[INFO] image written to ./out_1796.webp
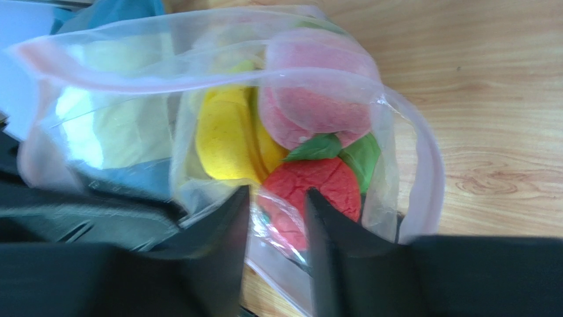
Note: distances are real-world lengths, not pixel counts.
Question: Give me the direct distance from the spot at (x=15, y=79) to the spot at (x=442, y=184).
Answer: approx. 761 millimetres

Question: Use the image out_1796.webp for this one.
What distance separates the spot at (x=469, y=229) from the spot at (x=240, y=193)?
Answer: approx. 267 millimetres

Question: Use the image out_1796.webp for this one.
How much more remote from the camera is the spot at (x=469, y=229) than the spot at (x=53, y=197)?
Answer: approx. 174 millimetres

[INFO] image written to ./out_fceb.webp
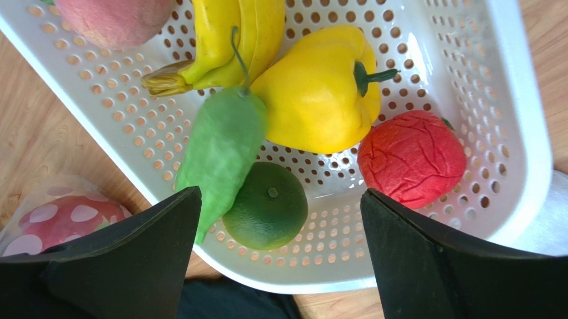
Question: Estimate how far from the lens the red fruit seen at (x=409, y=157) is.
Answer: approx. 178 millimetres

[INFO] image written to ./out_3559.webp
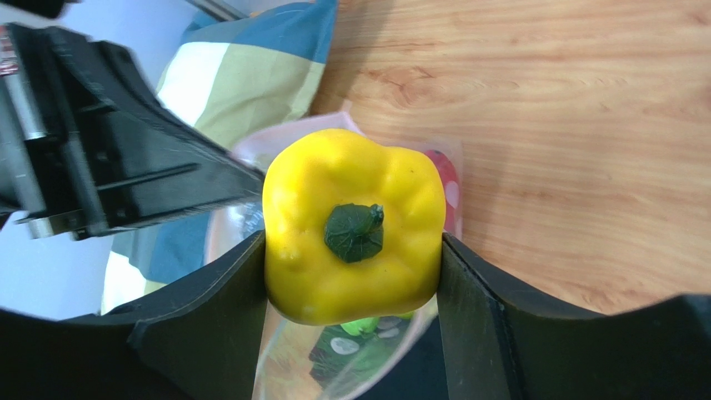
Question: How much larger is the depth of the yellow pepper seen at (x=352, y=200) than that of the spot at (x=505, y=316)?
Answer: approx. 52 millimetres

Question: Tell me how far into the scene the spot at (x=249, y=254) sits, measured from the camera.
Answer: approx. 118 millimetres

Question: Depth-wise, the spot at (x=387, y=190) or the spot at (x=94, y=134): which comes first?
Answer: the spot at (x=387, y=190)

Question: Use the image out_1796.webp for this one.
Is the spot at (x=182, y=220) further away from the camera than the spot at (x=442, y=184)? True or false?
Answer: false

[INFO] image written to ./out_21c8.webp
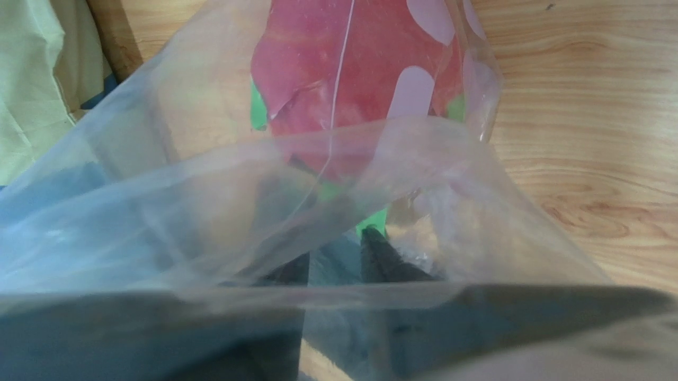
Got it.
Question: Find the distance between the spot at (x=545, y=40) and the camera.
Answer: approx. 154 millimetres

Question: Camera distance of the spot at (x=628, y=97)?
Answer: approx. 147 millimetres

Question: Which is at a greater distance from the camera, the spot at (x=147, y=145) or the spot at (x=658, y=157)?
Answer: the spot at (x=147, y=145)

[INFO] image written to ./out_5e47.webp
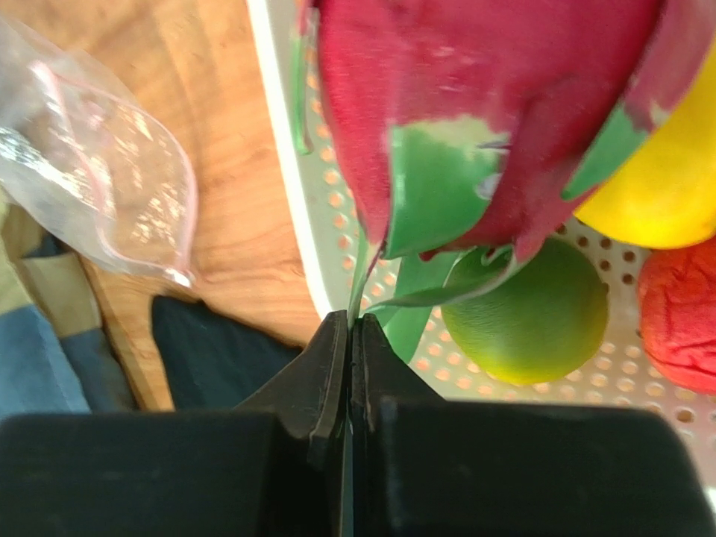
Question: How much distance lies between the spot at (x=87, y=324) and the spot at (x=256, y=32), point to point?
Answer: approx. 550 millimetres

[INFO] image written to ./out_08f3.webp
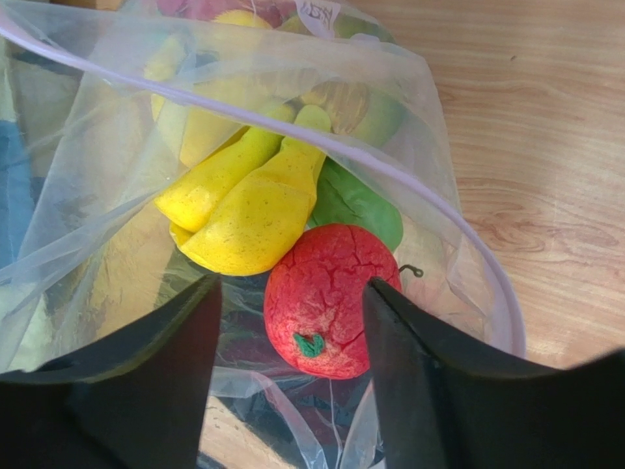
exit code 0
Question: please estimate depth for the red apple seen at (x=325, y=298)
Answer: approx. 193 millimetres

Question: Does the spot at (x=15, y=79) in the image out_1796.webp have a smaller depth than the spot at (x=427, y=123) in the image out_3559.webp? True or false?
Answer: false

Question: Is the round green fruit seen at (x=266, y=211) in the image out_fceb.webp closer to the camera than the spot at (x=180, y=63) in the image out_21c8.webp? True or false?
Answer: true

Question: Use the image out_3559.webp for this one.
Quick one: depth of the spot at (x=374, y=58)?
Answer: approx. 516 millimetres

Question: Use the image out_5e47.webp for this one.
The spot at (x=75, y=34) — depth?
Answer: approx. 432 millimetres

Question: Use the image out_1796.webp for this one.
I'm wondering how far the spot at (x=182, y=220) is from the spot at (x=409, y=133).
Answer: approx. 254 millimetres

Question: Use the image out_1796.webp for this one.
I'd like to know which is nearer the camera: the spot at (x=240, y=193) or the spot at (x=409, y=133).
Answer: the spot at (x=240, y=193)

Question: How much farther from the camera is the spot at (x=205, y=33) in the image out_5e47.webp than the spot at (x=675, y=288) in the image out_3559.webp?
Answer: 55 millimetres

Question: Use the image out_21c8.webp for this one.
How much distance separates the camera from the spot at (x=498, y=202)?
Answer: approx. 194 millimetres

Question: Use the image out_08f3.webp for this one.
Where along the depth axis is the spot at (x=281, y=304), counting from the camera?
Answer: approx. 200 millimetres

